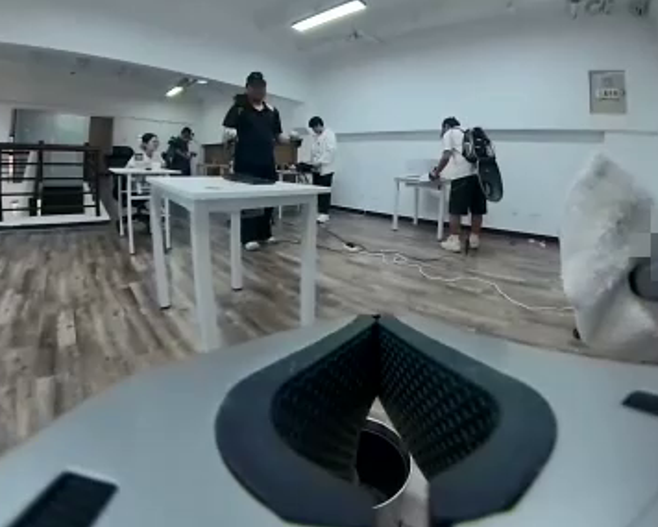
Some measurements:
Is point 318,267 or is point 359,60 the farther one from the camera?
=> Point 359,60.
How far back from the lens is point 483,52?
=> 2.70 m.
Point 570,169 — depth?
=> 2.59 m.
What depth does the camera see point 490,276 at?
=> 2.16 m.
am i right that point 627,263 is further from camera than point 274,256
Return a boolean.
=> False
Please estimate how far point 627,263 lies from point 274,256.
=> 2.68 m.
